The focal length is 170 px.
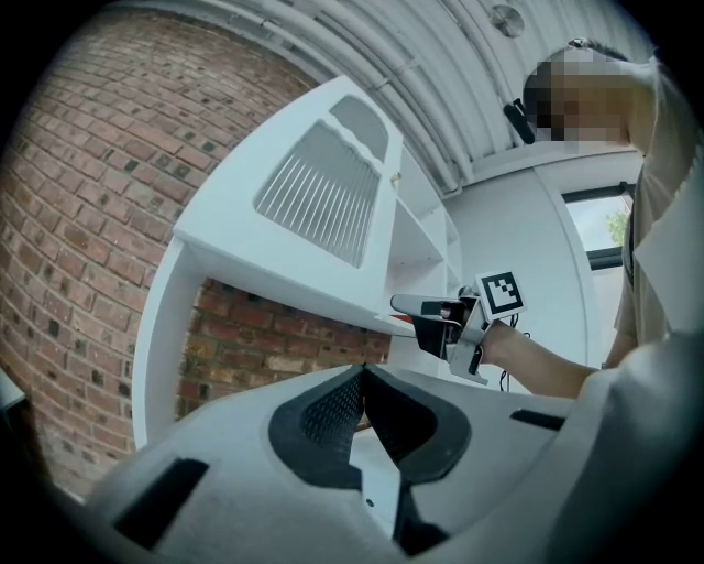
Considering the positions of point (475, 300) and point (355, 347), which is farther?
point (355, 347)

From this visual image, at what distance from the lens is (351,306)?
0.249 m

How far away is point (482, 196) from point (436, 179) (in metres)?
0.471

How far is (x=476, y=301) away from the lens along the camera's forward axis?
0.609 ft

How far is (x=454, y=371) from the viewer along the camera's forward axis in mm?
190

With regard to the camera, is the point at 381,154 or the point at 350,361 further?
the point at 350,361

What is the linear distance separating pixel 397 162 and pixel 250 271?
1.538ft

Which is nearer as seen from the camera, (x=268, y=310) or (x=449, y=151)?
(x=268, y=310)

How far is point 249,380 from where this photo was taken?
0.378 meters

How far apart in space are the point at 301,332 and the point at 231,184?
457 millimetres

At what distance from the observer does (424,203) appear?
742 millimetres

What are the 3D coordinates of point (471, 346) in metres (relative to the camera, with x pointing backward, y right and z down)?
(-0.187, 0.153, 0.085)

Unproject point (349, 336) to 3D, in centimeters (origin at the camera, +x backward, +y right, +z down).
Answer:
(-64.2, -2.7, 21.5)

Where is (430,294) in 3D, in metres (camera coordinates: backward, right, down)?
(-0.630, 0.297, 0.049)

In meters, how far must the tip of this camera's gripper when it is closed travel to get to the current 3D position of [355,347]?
0.589

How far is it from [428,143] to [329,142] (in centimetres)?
109.1

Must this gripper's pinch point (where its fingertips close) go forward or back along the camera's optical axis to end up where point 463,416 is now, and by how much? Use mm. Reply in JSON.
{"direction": "back", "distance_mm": 65}

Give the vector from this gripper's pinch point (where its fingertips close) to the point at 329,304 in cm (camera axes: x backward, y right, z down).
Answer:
(-15.8, -5.1, -1.7)

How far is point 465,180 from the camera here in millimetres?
1087

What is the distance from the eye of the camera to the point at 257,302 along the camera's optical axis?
427 millimetres

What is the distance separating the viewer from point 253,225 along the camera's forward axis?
0.157 m

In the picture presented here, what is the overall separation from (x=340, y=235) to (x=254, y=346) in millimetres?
393

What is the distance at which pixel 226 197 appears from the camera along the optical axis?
137 millimetres

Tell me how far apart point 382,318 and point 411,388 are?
247 millimetres

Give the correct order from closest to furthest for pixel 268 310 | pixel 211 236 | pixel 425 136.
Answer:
1. pixel 211 236
2. pixel 268 310
3. pixel 425 136

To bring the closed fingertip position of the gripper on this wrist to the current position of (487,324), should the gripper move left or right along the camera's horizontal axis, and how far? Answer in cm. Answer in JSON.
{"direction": "right", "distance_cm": 15.7}

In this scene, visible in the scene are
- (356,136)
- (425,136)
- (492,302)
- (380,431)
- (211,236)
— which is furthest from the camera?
(425,136)
